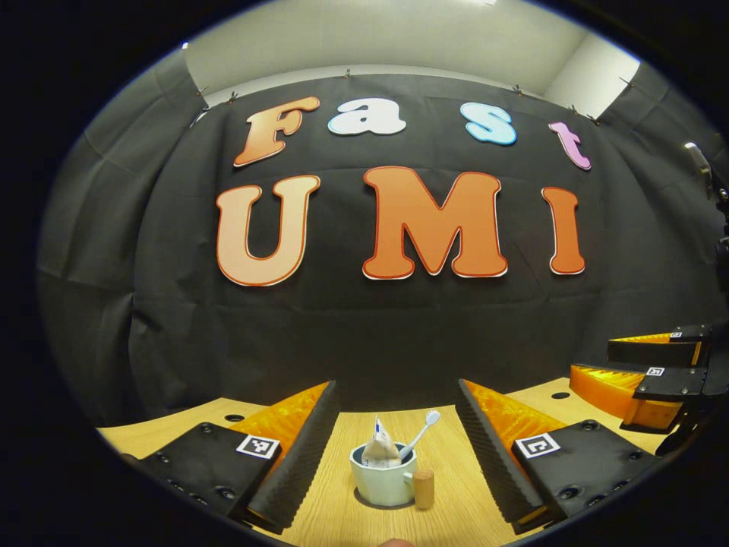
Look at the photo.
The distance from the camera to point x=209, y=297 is 0.586 meters.
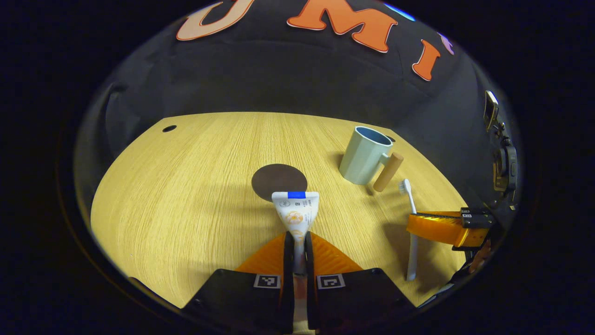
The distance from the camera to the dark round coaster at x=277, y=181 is 0.246 meters.
